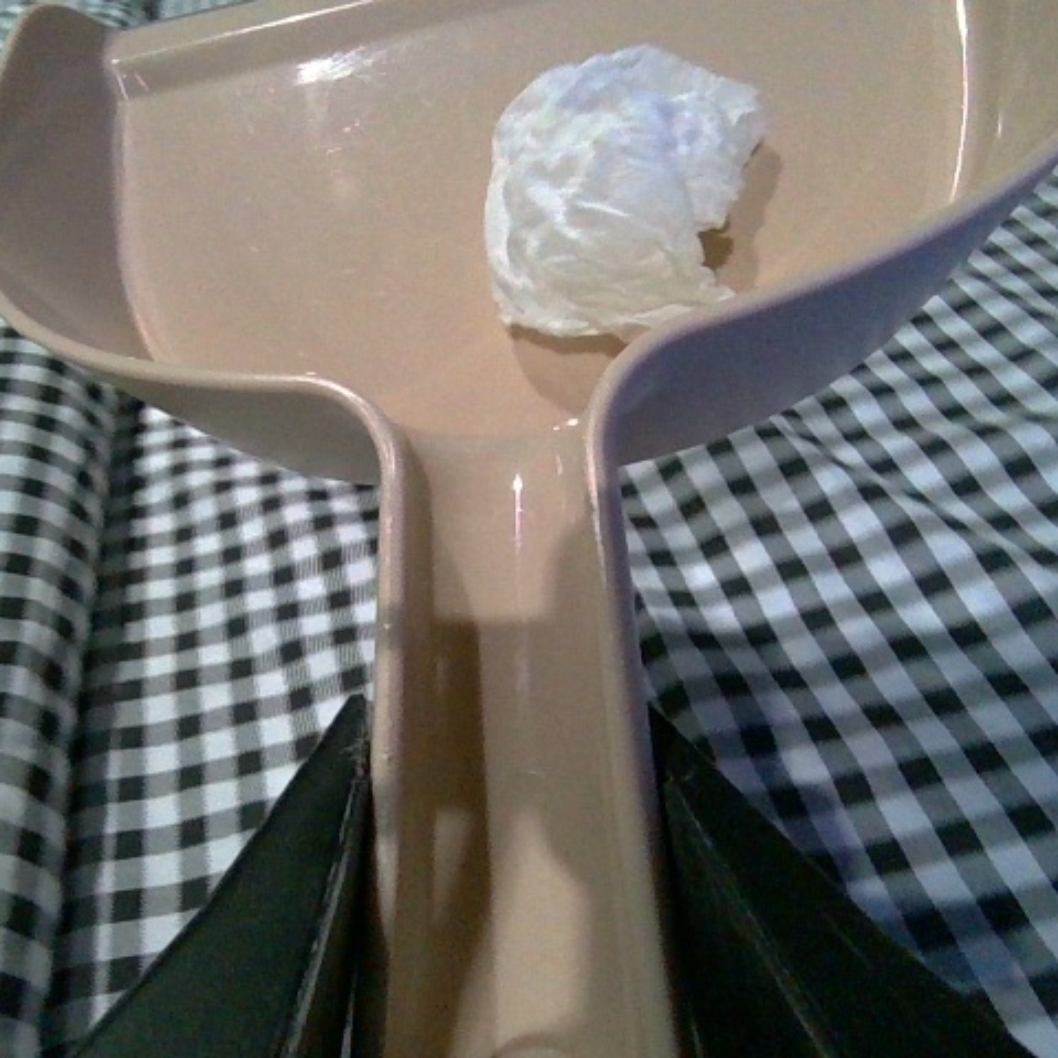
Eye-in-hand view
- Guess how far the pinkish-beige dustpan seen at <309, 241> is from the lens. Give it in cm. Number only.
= 20.1
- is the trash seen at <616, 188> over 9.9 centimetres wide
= nope
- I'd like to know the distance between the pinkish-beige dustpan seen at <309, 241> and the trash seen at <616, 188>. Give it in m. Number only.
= 0.079
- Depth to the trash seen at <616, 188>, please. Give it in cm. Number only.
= 14.9
